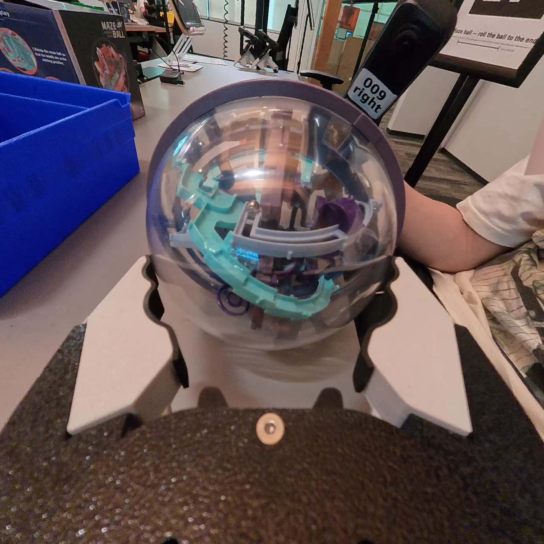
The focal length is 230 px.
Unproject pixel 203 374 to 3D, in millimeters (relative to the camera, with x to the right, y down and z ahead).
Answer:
(-53, 79, 177)

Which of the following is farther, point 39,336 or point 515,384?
point 515,384

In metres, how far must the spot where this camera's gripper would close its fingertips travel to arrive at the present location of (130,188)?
0.302

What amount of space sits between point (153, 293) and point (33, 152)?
0.703 ft

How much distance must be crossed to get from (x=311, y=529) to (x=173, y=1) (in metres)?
1.399

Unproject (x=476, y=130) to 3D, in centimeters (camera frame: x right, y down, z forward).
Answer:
(251.5, -173.8, 280.8)

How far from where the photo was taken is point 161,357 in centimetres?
6.9

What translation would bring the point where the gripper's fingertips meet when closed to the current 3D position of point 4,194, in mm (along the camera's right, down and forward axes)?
(-212, -47, 28)

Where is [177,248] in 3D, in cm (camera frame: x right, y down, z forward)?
(-4.4, -1.1, 10.7)

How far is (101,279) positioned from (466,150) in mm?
4120

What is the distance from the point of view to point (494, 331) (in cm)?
28.0

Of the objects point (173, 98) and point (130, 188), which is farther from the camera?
point (173, 98)

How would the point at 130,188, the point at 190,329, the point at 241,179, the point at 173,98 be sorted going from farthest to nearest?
the point at 173,98 → the point at 130,188 → the point at 190,329 → the point at 241,179

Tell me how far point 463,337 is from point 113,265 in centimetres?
28.2

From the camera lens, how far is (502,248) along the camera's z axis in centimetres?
31.9

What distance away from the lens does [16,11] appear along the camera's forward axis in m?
0.331

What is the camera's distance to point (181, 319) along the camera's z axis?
0.206 metres

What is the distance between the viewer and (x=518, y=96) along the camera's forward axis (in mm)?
2355

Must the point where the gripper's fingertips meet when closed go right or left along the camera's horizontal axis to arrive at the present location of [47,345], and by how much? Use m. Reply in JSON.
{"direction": "left", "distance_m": 0.174}

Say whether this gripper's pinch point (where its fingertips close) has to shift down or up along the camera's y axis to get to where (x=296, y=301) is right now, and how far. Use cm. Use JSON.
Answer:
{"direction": "down", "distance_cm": 2.8}

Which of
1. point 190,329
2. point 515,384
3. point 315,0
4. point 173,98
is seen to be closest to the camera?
point 190,329

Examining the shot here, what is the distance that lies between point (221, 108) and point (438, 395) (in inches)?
5.46

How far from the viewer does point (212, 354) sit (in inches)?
7.41

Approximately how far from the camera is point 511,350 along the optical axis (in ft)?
0.862

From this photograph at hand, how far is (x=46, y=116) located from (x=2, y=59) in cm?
18.2

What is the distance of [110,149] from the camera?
0.954 ft

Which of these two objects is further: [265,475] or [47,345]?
[47,345]
